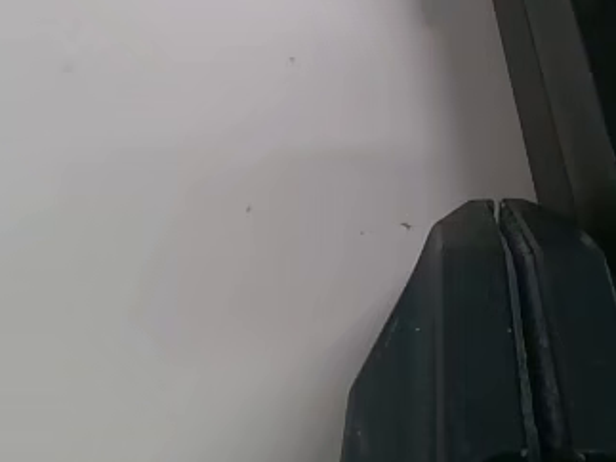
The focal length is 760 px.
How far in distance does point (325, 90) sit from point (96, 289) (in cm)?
4.3

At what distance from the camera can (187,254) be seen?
0.350 ft

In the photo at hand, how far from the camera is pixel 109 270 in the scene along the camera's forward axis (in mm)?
107

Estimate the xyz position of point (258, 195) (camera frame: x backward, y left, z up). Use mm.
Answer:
(-109, 7, 5)

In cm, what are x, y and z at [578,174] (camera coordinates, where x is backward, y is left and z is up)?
(-8.7, -3.2, 0.7)

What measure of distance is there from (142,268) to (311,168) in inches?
1.06

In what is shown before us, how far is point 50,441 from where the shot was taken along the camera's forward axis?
0.325 ft

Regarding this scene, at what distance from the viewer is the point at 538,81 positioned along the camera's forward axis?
9.9 centimetres

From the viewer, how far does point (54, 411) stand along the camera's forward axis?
100mm

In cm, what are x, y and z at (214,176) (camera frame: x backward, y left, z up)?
(-11.0, 1.3, 0.8)

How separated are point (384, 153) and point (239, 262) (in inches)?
1.04

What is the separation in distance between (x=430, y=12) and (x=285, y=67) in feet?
0.086

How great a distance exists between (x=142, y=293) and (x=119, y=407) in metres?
0.015

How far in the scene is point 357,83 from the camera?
11.6 cm

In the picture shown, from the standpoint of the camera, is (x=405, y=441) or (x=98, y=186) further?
(x=98, y=186)

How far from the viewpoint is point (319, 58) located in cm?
11.7

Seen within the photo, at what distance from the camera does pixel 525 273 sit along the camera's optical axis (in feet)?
0.241

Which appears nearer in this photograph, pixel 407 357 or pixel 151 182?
pixel 407 357

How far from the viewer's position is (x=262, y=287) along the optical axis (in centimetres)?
10.5

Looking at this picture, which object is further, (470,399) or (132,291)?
(132,291)
